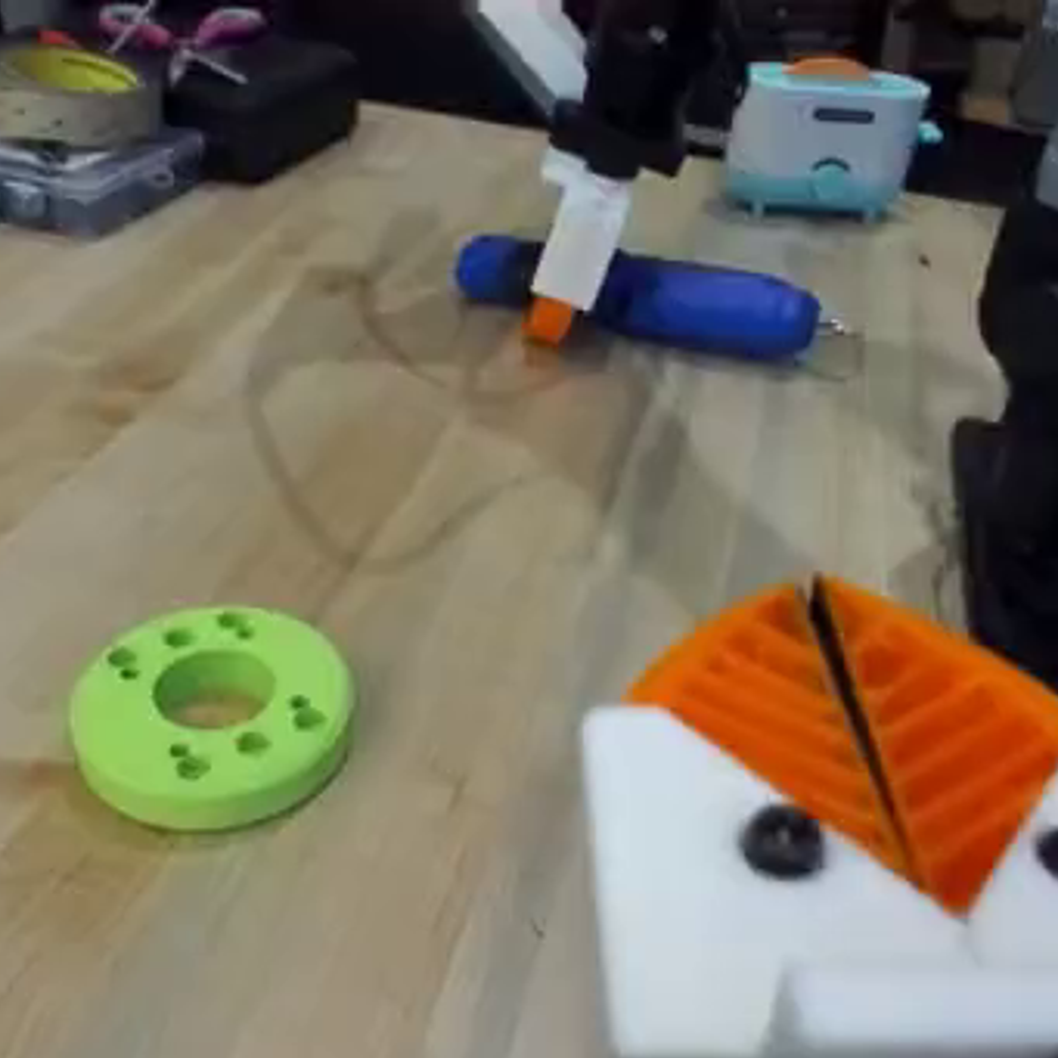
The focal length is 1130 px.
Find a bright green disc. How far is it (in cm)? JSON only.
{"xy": [212, 702], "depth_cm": 37.9}
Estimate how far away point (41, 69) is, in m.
0.739
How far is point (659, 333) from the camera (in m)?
0.629
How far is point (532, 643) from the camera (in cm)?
42.6
